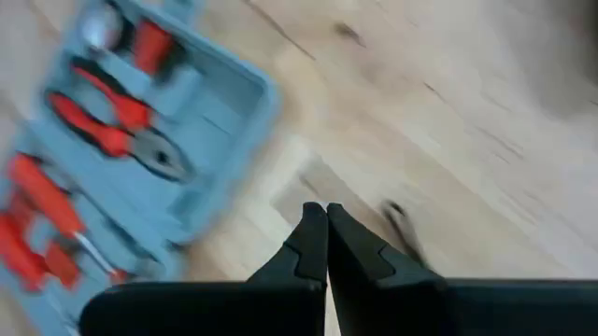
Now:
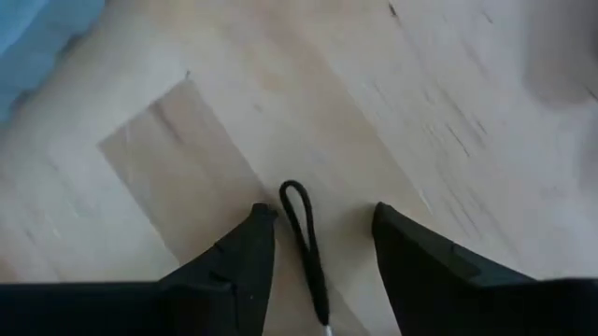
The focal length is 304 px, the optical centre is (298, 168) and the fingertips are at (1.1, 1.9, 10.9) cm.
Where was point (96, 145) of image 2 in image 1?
[269, 203]
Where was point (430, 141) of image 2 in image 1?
[486, 167]
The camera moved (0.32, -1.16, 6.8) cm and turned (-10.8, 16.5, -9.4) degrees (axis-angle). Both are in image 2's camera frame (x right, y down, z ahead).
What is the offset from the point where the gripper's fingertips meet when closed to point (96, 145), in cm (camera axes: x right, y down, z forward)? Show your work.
Match in image 1: (269, 203)
Lens distortion: small
With the camera's turn undone = (269, 203) rotated by (10.8, -16.5, 9.4) degrees = (175, 133)
Parallax in x = 175 - 96 = 79 px
Pixels from centre = 175 - 298 = -123 px
Depth = (focal length · move right - pixels from centre · move ahead) / parallax = (304 · 0.32 - (-123) · 6.8) / 79 = (97.28 - (-836.4)) / 79 = 933.68 / 79 = 11.8 cm
Right of the camera = (x - centre x) · depth / focal length = (96 - 298) · 11.8 / 304 = -7.8 cm
Down from the camera = (y - centre y) · depth / focal length = (145 - 168) · 11.8 / 304 = -0.9 cm
Offset = (right, down, depth) - fingertips = (-7.8, -0.9, 11.8) - (1.1, 1.9, 10.9) = (-8.9, -2.8, 0.9) cm
If I closed now, would that point be between the fingertips? no
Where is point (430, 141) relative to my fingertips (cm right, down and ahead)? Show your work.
Match in image 1: (486, 167)
Lens distortion: small
With the camera's turn undone = (486, 167) rotated by (10.8, -16.5, 9.4) degrees = (384, 133)
Parallax in x = 384 - 430 = -46 px
Pixels from centre = 384 - 298 = 86 px
Depth = (focal length · move right - pixels from centre · move ahead) / parallax = (304 · 0.32 - 86 · 6.8) / (-46) = (97.28 - 584.8) / (-46) = -487.52 / (-46) = 10.6 cm
Right of the camera = (x - centre x) · depth / focal length = (430 - 298) · 10.6 / 304 = 4.6 cm
Down from the camera = (y - centre y) · depth / focal length = (141 - 168) · 10.6 / 304 = -0.9 cm
Offset = (right, down, depth) - fingertips = (4.6, -0.9, 10.6) - (1.1, 1.9, 10.9) = (3.5, -2.8, -0.3) cm
If I closed now, would that point be between the fingertips? no
